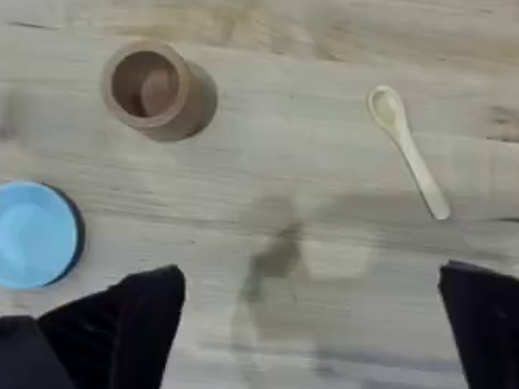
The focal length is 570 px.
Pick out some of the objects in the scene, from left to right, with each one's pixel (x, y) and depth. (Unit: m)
1. brown wooden cup: [149, 87], 0.410 m
2. wooden spoon: [385, 105], 0.426 m

